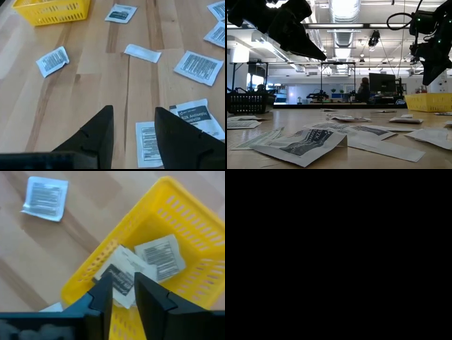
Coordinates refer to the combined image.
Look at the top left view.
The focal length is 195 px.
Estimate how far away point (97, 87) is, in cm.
29.3
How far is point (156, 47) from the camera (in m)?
0.325
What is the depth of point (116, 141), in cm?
23.7
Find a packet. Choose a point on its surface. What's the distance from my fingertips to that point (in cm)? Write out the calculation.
Where the fingertips would meet: pixel (136, 114), depth: about 11.0 cm
Packet: pixel (149, 145), depth: about 22.5 cm
Ahead = object depth - fingertip depth = 22.5 - 11.0 = 11.5 cm
Right of the fingertips: about 2.7 cm
Down from the fingertips: about 5.7 cm
Straight-line distance = sqrt(ahead^2 + right^2 + down^2) = sqrt(11.5^2 + 2.7^2 + 5.7^2) = 13.1 cm
